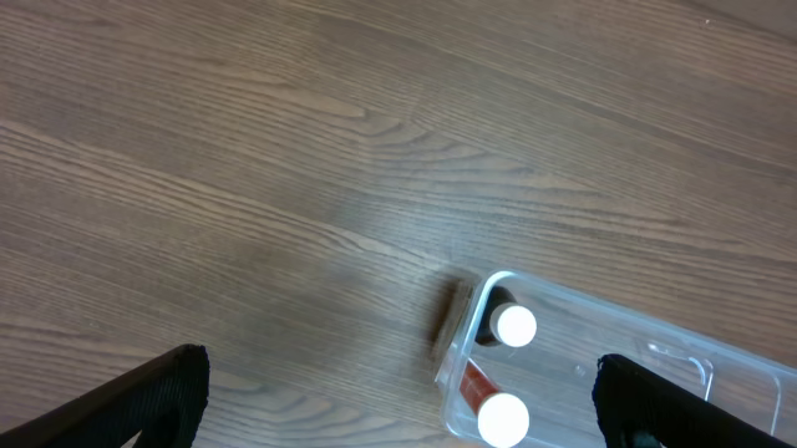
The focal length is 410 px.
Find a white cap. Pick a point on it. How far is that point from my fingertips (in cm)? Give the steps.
Where the fingertips would meet: at (396, 368), depth ~ 9.5 cm
White cap: at (502, 418), depth ~ 26.6 cm
Forward = object depth - fingertip depth = 26.6 - 9.5 = 17.1 cm
Right of the fingertips ~ 6.8 cm
Down from the fingertips ~ 9.4 cm
Distance = sqrt(forward**2 + right**2 + down**2) = sqrt(17.1**2 + 6.8**2 + 9.4**2) = 20.7 cm
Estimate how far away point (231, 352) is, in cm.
37.6
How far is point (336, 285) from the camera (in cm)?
39.3
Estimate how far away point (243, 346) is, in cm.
37.8
